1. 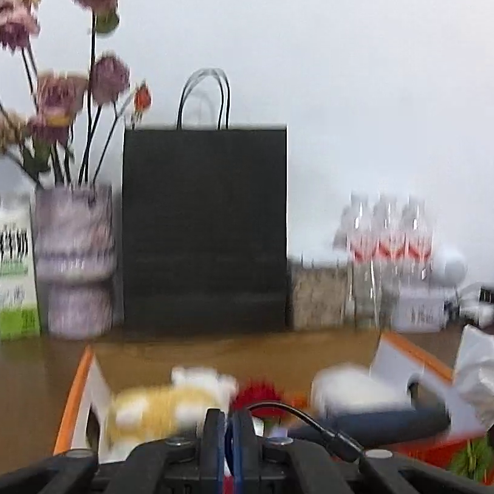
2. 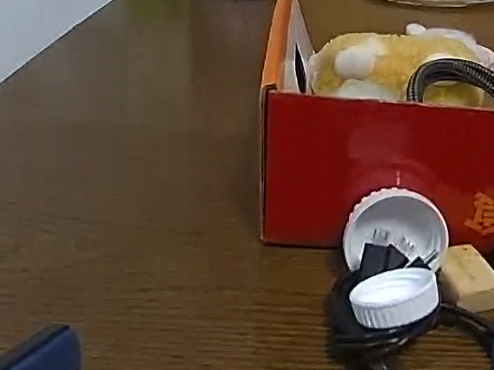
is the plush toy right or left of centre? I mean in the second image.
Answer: right
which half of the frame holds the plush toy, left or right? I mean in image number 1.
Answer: left
